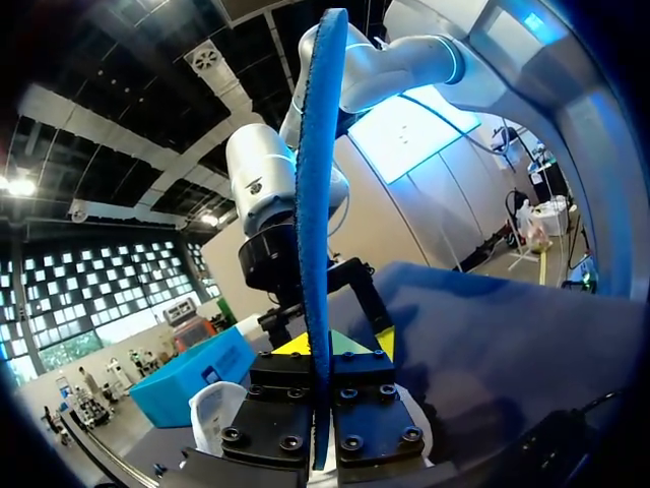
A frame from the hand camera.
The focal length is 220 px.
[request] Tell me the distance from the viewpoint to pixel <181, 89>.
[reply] about 2.65 m
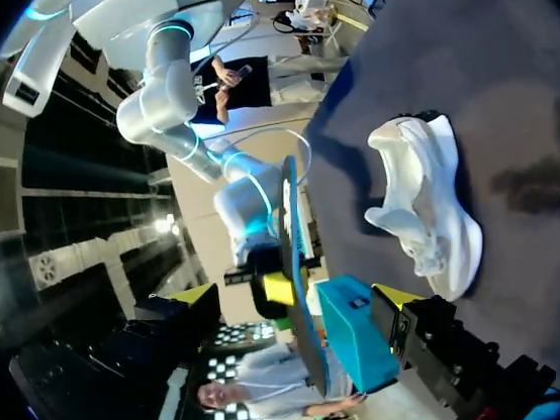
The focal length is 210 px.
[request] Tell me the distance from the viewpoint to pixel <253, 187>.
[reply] about 0.43 m
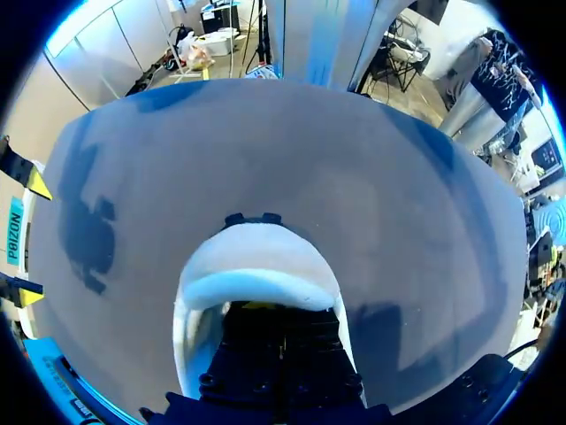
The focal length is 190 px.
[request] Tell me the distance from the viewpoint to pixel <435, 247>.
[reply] about 0.17 m
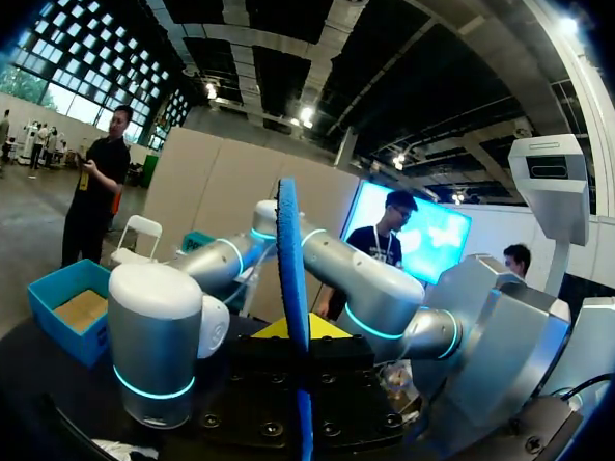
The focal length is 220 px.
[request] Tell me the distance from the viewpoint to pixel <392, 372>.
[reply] about 1.81 m
